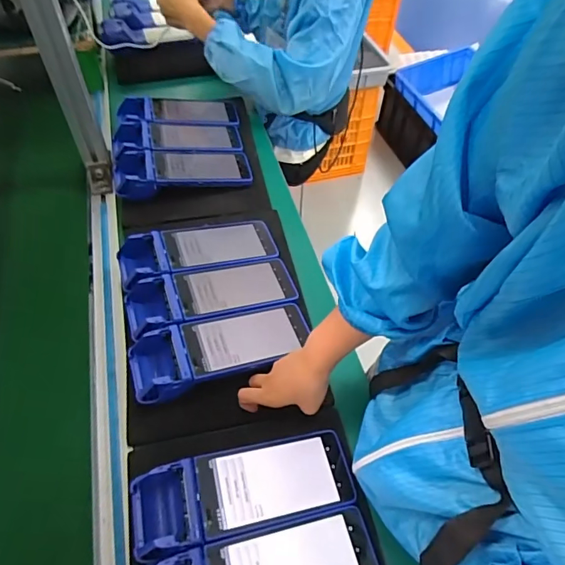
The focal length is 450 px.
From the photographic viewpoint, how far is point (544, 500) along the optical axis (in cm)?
21.8

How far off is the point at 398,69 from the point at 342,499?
1.76 meters

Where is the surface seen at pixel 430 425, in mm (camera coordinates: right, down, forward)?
(122, 118, 376)

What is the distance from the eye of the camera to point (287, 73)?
0.84m

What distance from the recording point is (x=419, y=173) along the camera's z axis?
350 millimetres

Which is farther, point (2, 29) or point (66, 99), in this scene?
point (2, 29)

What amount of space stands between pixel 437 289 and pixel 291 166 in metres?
0.85

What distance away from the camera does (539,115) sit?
8.75 inches

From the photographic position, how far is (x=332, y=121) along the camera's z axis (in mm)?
1163

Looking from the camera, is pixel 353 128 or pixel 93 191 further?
pixel 353 128

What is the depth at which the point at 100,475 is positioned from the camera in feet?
1.68

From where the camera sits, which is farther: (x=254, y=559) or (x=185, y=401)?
(x=185, y=401)

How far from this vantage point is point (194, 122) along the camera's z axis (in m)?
0.84

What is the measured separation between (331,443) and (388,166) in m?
1.71

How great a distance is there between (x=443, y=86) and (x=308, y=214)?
79.5 centimetres

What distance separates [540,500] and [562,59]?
0.21 metres

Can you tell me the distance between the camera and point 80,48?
2.939 ft

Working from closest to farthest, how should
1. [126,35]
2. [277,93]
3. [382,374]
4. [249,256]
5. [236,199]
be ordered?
1. [382,374]
2. [249,256]
3. [236,199]
4. [277,93]
5. [126,35]

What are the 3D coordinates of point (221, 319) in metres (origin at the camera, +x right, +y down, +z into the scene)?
(-0.079, 0.048, 0.585)

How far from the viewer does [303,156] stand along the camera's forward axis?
116.0 cm

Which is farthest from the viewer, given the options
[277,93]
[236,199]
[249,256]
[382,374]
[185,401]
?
[277,93]

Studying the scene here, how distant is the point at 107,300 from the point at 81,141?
287mm

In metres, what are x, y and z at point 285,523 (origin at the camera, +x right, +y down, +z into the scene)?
(0.003, 0.239, 0.451)
